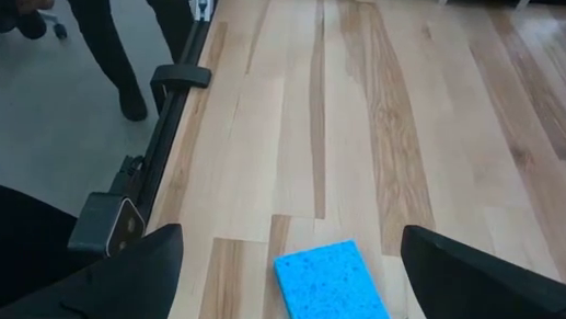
To line the hand up with the light blue sponge near (x=341, y=307), how far left or right, and how far up or down? In cm, please.
=> Right 4.6 cm, down 11.4 cm.
What's the approach-axis offset to the black frame rail near (x=146, y=159) from the fingertips? In cm, please.
=> 22.0 cm.
How far is the black frame rail near (x=146, y=159) laterally from where the fingertips are? In cm, please.
=> Left 11.6 cm.
Find the depth of the light blue sponge near (x=341, y=307). In cm, please.
=> 24.6 cm.
